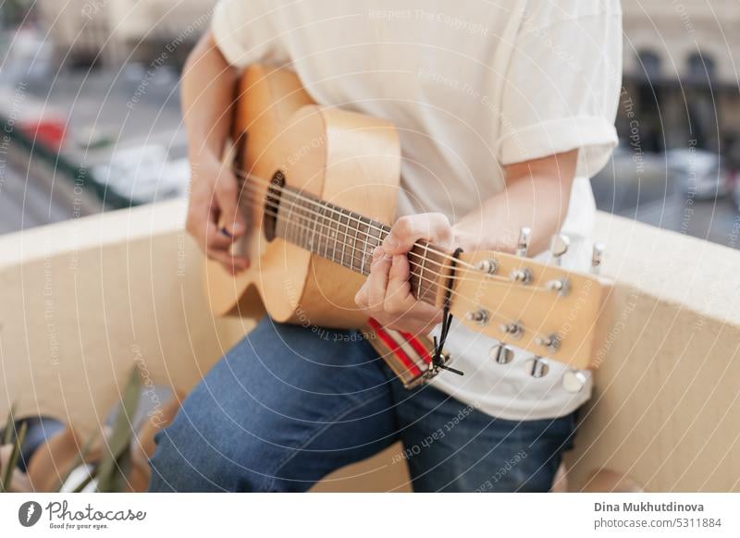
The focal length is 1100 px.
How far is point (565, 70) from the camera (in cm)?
157.4
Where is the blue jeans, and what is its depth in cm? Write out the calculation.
Position in the image: (339, 421)
Opposite edges: (183, 410), (568, 444)
Span in pixels = √((568 − 183)² + (444 − 410)²) = 386 px
Actual span ≈ 63.7 cm
Depth = focal length × actual span / span in pixels = 1100 × 63.7 / 386 = 181.5 cm
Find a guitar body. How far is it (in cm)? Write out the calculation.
Position in the image: (307, 170)
Opposite edges: (287, 322), (296, 76)
Span in pixels = √((296 − 287)² + (322 − 76)²) = 246 px
Actual span ≈ 40.1 cm
Depth = focal length × actual span / span in pixels = 1100 × 40.1 / 246 = 179.3 cm
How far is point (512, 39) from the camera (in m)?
1.592
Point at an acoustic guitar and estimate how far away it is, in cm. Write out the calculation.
Position in the image: (352, 214)
Opposite edges: (233, 162), (594, 350)
Span in pixels = √((594 − 233)² + (350 − 162)²) = 407 px
Actual span ≈ 63.1 cm
Depth = focal length × actual span / span in pixels = 1100 × 63.1 / 407 = 170.5 cm
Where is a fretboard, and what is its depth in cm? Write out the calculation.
Position in the image: (351, 239)
Opposite edges: (279, 208), (438, 276)
Span in pixels = √((438 − 279)² + (276 − 208)²) = 173 px
Actual span ≈ 25.9 cm
Depth = focal length × actual span / span in pixels = 1100 × 25.9 / 173 = 164.7 cm
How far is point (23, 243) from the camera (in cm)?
220.6
